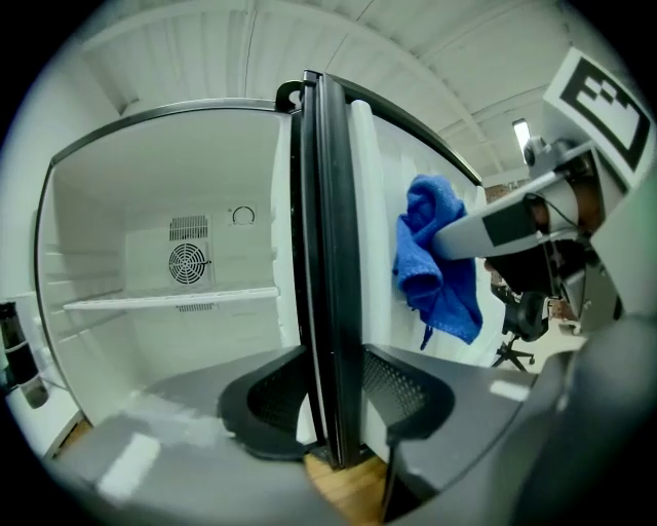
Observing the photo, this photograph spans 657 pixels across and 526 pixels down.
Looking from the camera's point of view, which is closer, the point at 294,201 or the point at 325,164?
the point at 325,164

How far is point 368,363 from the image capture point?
0.099m

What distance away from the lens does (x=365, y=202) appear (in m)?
0.104

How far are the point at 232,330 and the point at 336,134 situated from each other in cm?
38.1

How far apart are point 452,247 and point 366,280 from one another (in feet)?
0.218

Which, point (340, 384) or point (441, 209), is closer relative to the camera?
point (441, 209)

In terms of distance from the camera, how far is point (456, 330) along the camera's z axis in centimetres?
9.9

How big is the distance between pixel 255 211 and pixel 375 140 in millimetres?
287

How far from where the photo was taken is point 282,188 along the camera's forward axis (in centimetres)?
13.3

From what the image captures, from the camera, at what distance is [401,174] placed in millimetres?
143

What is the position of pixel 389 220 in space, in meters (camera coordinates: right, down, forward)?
(0.050, -0.043, 0.134)

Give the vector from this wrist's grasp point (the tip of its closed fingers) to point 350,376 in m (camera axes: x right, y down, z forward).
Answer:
(0.006, 0.041, 0.007)

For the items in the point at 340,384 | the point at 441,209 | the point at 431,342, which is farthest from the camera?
the point at 431,342

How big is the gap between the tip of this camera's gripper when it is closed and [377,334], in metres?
0.025

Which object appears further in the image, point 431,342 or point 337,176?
point 431,342

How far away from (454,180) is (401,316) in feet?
0.810

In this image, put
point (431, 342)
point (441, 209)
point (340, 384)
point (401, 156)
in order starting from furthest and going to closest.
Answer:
point (431, 342), point (401, 156), point (340, 384), point (441, 209)

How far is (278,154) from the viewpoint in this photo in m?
0.134

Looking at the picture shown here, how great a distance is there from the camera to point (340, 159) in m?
0.095

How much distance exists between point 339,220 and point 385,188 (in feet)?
0.234

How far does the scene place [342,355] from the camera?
10.7 cm

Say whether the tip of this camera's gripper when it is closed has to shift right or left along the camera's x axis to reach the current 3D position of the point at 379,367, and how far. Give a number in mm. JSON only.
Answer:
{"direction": "right", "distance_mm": 20}

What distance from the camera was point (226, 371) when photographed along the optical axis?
62mm

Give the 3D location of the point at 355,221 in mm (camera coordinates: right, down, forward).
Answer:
(14, -31, 101)

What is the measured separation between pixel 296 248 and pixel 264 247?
21.5cm

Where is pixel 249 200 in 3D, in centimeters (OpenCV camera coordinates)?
(-18.2, -14.4, 29.5)

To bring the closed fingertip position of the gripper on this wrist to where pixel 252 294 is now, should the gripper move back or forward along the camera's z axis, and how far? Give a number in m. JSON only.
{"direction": "forward", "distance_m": 0.046}
